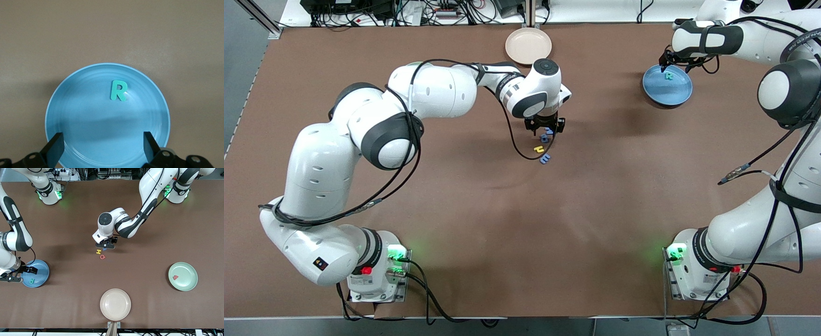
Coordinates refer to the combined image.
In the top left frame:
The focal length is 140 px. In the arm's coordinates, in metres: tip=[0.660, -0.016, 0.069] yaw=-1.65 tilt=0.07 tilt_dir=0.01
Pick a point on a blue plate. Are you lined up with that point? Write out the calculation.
Blue plate: at (70, 112)
Spot straight below the gripper: (106, 117)
Offset right in the picture ≈ -0.060 m
Offset up in the picture ≈ 0.010 m
Picture right, in the arm's axes = (cos(yaw), sin(yaw)) = (cos(-1.65), sin(-1.65)) = (-0.079, -0.997)
Picture up, in the arm's axes = (-sin(yaw), cos(yaw)) = (0.997, -0.079)
Move = offset right · picture right + offset up · picture up = -0.060 · (-0.079, -0.997) + 0.010 · (0.997, -0.079) = (0.015, 0.059) m
New position = tip + move = (0.660, -0.016) + (0.015, 0.059) = (0.675, 0.043) m
Length of the move = √(0.015² + 0.059²) = 0.061 m
Lined up (within 0.02 m)? 0.061 ≥ 0.02, so no
